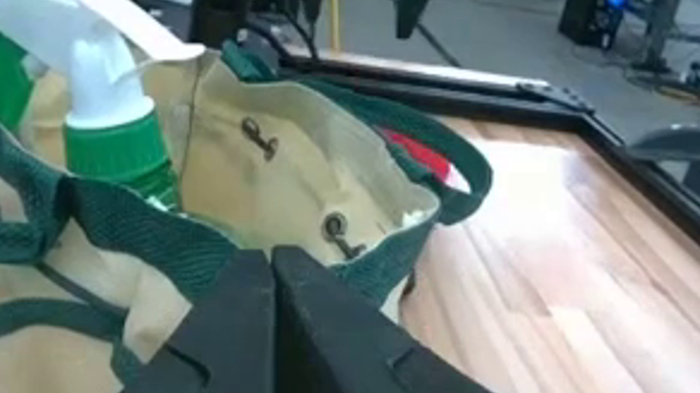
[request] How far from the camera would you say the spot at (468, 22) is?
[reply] 5.592 m
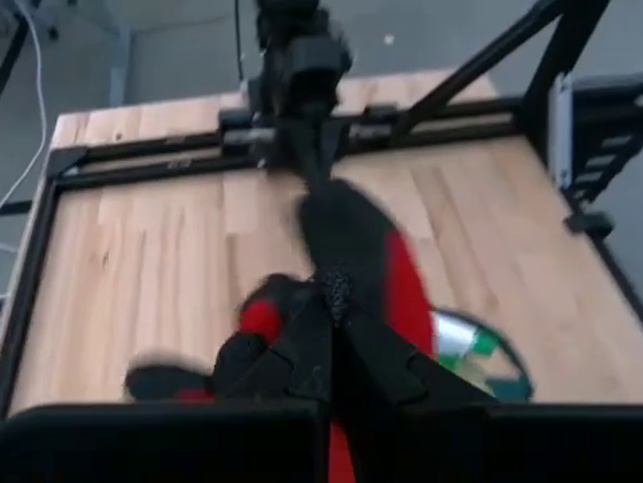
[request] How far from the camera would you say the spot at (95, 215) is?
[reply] 0.610 m
